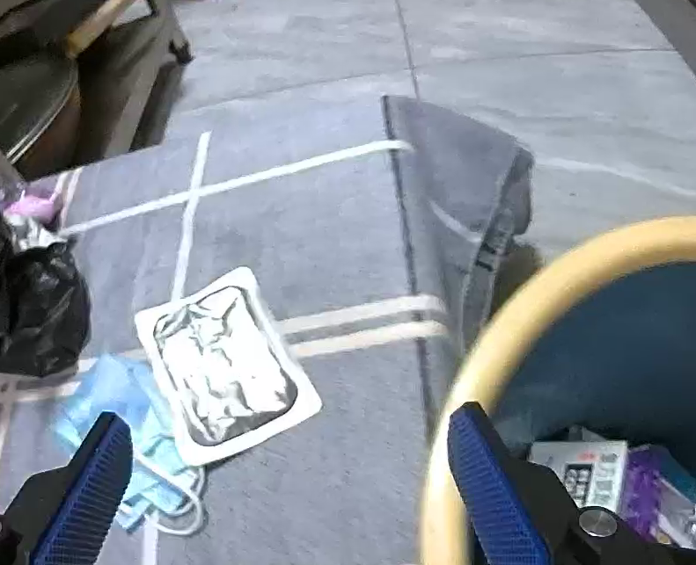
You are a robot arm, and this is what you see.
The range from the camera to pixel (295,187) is 0.325 m.
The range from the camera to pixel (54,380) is 0.283 m.
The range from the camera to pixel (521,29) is 0.775 m.
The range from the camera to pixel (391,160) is 0.320 m.
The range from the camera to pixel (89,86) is 0.712 m.
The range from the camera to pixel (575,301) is 0.221 m.
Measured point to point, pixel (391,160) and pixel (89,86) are 0.613 m apart.
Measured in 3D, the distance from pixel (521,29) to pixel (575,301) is 0.717 m.
